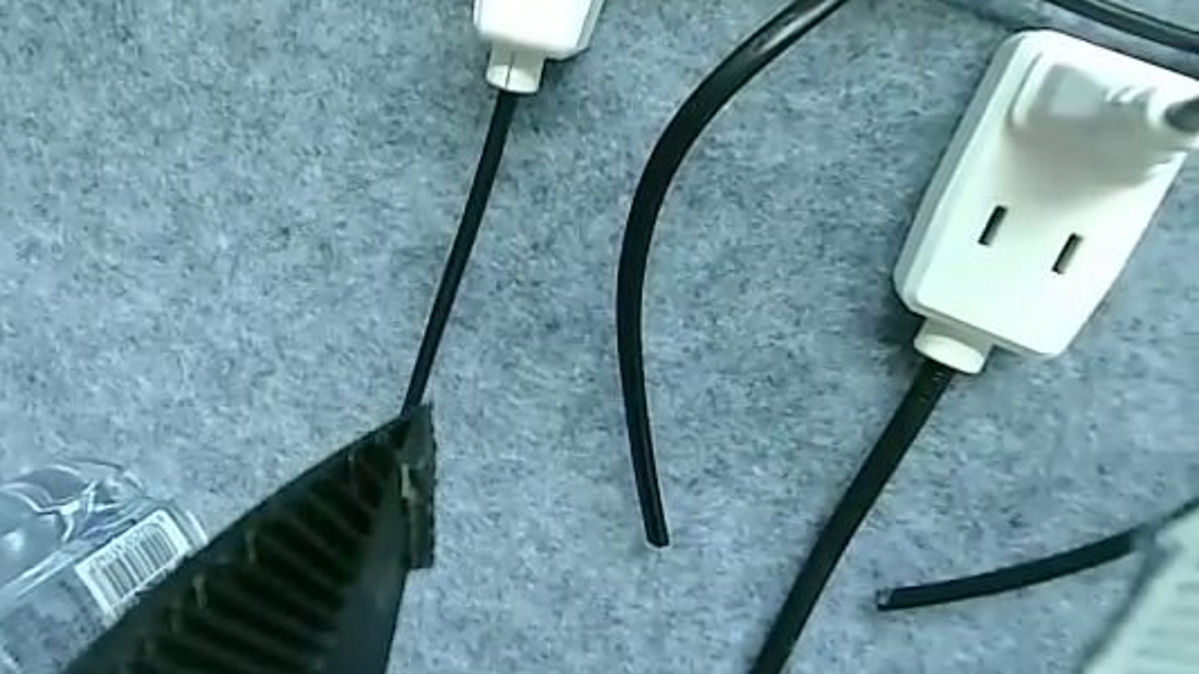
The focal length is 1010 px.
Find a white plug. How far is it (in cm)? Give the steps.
Pixel: (1078, 131)
Edge pixels: (960, 369), (1120, 55)
Size in pixels = sqrt((1120 - 960)^2 + (369 - 55)^2) = 352 px
Actual size ≈ 5.5 cm
Depth = focal length * actual size / size in pixels = 1010 * 5.5 / 352 = 15.8 cm
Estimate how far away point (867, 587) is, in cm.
19.7
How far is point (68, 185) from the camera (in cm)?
22.4
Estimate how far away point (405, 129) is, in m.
0.202
